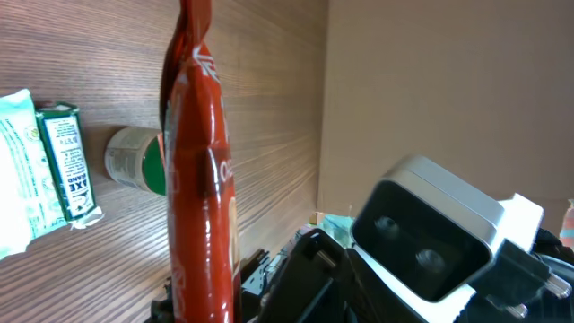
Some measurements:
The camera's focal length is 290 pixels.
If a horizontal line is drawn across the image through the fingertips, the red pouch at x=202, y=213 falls above it.
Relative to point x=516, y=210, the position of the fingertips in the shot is lower.
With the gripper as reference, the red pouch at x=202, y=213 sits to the left.
